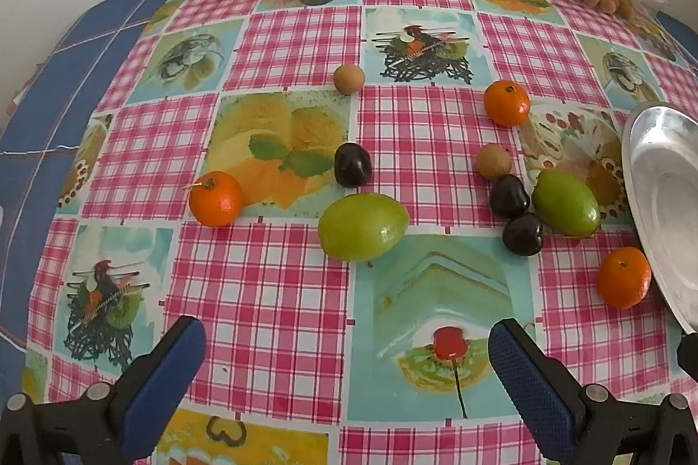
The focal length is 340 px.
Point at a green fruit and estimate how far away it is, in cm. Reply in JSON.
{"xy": [358, 227], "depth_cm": 18.7}
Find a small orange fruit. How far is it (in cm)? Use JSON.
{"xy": [216, 195], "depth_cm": 20.7}
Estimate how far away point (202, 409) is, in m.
0.179
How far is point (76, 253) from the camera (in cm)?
23.2
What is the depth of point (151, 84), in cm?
30.4
